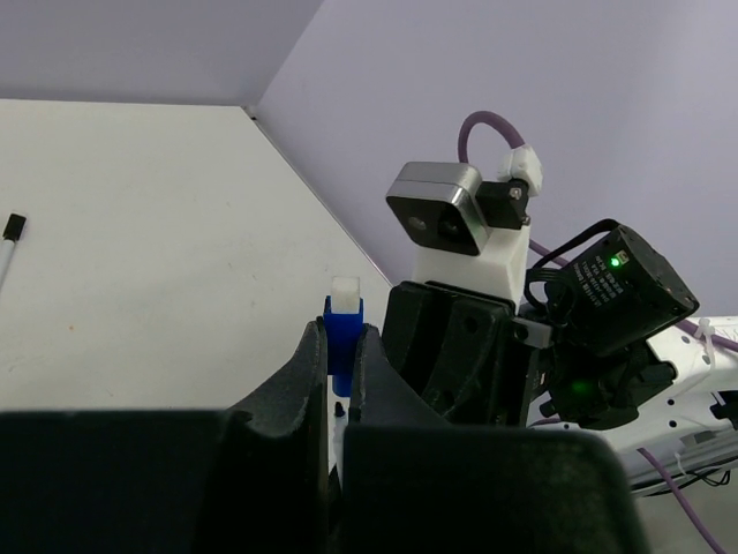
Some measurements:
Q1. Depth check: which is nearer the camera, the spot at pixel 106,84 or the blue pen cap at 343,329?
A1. blue pen cap at 343,329

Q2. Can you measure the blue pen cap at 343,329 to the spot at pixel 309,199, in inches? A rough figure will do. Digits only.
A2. 29

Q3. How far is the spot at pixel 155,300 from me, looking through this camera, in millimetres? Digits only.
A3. 501

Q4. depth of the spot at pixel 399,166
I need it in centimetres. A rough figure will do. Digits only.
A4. 83

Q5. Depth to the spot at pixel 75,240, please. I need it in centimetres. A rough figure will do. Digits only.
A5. 48

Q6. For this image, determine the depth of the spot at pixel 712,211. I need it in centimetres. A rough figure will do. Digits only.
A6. 64

